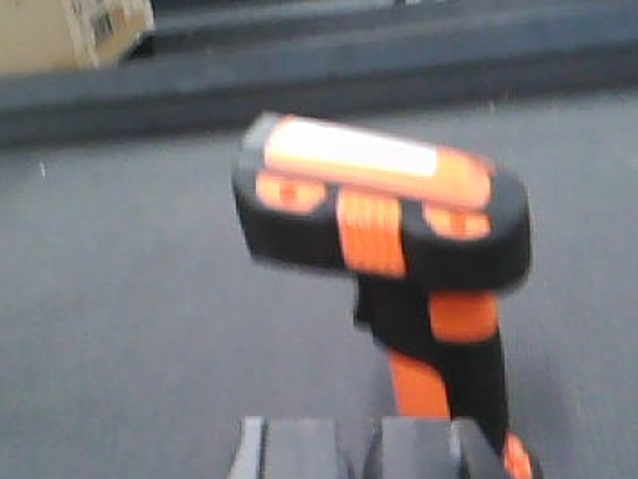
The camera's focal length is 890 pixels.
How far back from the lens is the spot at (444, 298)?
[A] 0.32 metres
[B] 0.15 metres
A

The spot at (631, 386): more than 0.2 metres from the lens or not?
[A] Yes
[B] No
A

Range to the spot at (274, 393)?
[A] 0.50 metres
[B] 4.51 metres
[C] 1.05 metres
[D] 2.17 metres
A

